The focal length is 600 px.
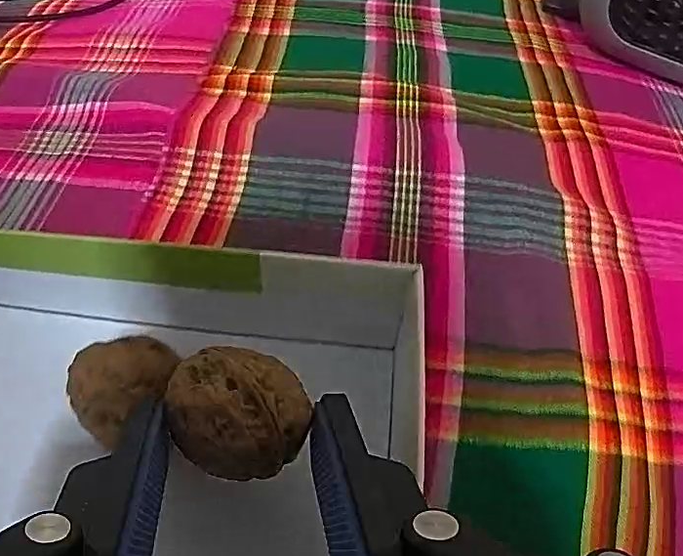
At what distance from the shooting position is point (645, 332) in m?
0.17

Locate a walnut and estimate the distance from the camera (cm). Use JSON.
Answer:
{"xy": [237, 406], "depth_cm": 10.9}

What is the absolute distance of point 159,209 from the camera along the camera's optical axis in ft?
0.63

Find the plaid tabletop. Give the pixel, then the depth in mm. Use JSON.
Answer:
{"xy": [675, 290], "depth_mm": 183}

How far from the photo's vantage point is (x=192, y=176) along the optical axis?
20.4 centimetres

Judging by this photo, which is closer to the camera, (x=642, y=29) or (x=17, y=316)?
(x=17, y=316)

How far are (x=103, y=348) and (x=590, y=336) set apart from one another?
0.14 m

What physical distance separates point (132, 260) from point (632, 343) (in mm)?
147

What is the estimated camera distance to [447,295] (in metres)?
0.18

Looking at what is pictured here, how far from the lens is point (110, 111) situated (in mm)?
219

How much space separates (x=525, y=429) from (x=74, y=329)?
12.8cm

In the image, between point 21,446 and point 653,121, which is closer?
point 21,446

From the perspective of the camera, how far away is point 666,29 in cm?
24.1

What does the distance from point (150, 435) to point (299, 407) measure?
2.9 centimetres

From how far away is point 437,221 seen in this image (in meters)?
0.20

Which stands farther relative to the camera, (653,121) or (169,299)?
(653,121)

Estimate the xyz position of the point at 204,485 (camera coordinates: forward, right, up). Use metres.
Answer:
(0.136, -0.032, -0.050)

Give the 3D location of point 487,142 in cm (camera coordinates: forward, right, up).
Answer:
(22.3, 5.7, 5.1)

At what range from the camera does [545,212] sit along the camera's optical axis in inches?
7.91
